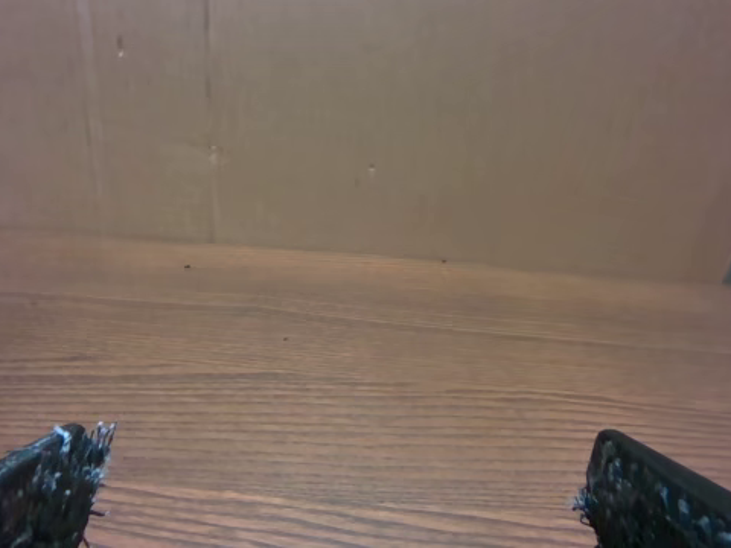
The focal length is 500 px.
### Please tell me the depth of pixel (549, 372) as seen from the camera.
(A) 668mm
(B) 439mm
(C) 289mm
B

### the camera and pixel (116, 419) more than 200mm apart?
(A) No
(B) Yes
B

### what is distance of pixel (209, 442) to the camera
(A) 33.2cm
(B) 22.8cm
A

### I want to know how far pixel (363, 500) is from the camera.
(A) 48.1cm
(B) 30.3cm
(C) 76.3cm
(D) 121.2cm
B

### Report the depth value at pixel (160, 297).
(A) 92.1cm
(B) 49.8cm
B

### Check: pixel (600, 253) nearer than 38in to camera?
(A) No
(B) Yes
B

